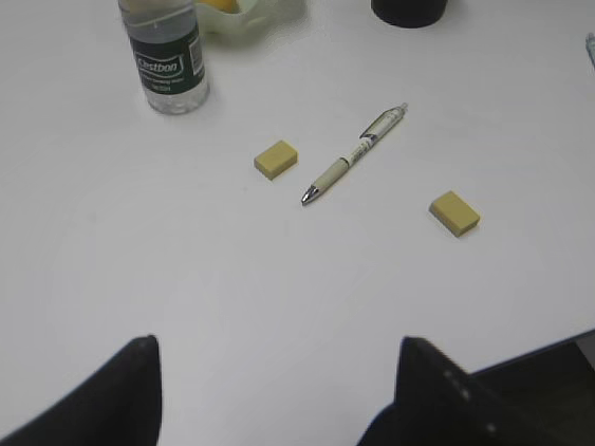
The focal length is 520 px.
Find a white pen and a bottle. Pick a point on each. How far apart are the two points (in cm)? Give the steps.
White pen: pixel (352, 155), depth ≈ 44.1 cm
Bottle: pixel (167, 54), depth ≈ 42.4 cm
Difference across the image ≈ 17.3 cm
Depth difference = 44.1 - 42.4 = 1.7 cm
Straight-line distance = √(difference across the image² + depth difference²) = √(17.3² + 1.7²) = 17.4 cm
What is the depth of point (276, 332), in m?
0.361
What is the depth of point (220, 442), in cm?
32.2
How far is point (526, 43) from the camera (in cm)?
52.8
